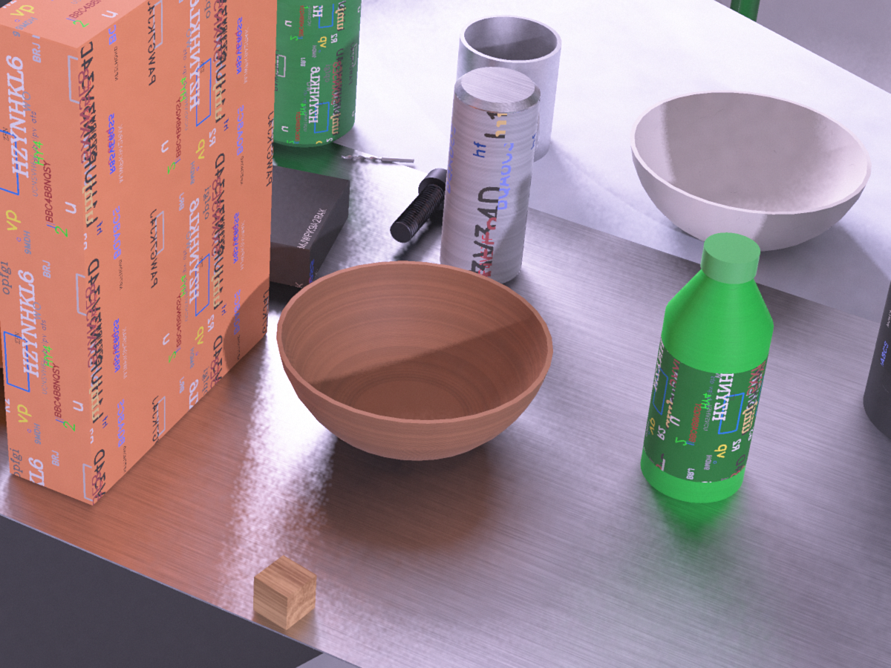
the bowl seen at x=748, y=165 depth value = 1.455 m
Euclidean distance the spot at x=494, y=574 to the spot at x=655, y=382 = 0.142 m
the bolt seen at x=421, y=206 camera depth = 1.367 m
